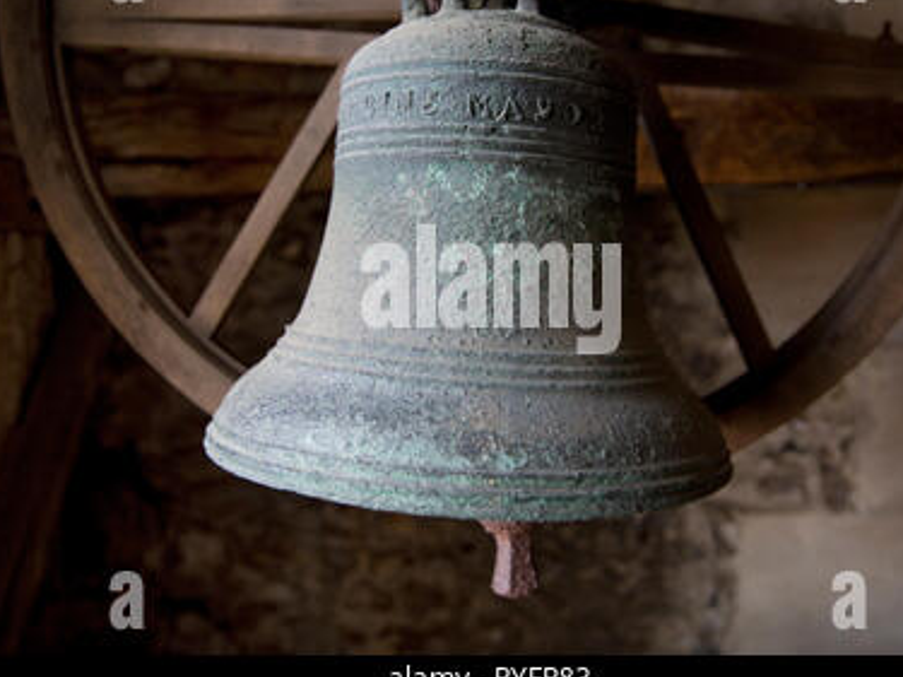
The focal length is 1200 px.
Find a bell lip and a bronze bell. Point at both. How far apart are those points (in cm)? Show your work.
Bell lip: at (480, 502), depth ~ 89.9 cm
Bronze bell: at (461, 321), depth ~ 96.9 cm
Offset across the image ~ 13.6 cm
Depth offset = 96.9 - 89.9 = 7.0 cm
Distance = sqrt(offset across the image**2 + depth offset**2) = sqrt(13.6**2 + 7.0**2) = 15.3 cm
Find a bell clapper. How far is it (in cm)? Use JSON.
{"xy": [511, 560], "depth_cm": 104.9}
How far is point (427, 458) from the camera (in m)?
0.907
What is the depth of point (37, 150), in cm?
150.7
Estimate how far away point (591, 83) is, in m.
1.017
